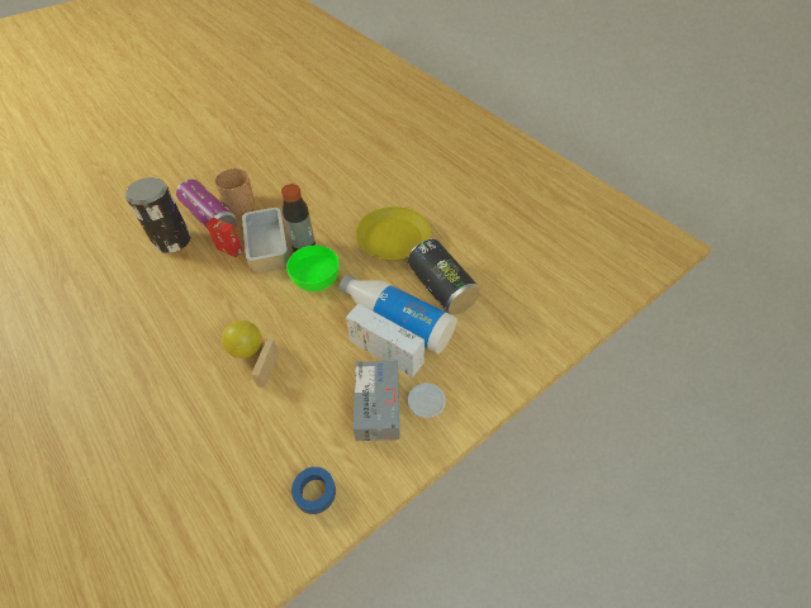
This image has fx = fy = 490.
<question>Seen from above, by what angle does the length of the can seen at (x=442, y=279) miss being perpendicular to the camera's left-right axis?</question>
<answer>30°</answer>
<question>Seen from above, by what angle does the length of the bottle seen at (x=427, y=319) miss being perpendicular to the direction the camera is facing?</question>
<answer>33°</answer>
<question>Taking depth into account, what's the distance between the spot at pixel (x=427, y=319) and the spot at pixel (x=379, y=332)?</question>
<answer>74 millimeters</answer>
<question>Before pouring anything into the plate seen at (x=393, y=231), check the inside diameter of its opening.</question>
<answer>131 millimeters</answer>
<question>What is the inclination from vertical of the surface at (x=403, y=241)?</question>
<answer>90°</answer>
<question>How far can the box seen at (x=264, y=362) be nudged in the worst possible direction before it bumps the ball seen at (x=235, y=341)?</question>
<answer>11 millimeters</answer>
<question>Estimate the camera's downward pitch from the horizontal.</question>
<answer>52°</answer>
